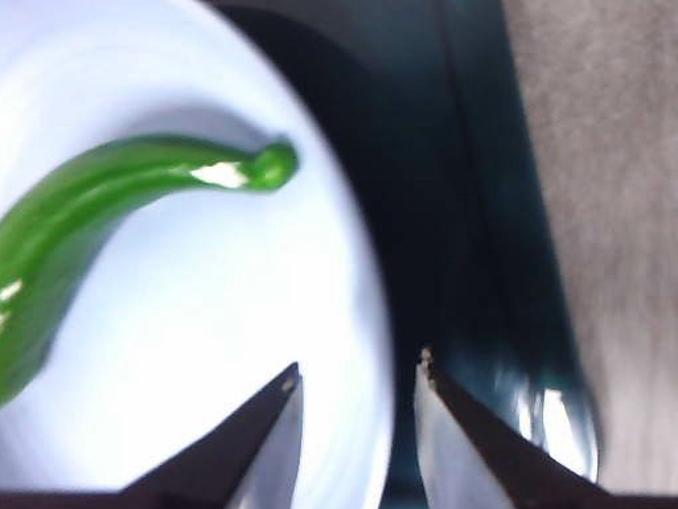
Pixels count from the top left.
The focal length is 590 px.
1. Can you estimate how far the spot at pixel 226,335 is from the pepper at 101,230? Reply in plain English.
My estimate is 4.8 cm.
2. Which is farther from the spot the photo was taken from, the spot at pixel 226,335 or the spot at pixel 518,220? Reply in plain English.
The spot at pixel 226,335 is more distant.
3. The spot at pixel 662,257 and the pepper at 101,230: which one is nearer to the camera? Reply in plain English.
The spot at pixel 662,257.
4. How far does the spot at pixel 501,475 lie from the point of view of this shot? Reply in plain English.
The spot at pixel 501,475 sits about 8.3 cm away.
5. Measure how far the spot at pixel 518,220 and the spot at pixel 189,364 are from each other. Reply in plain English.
Close to 11.2 cm.
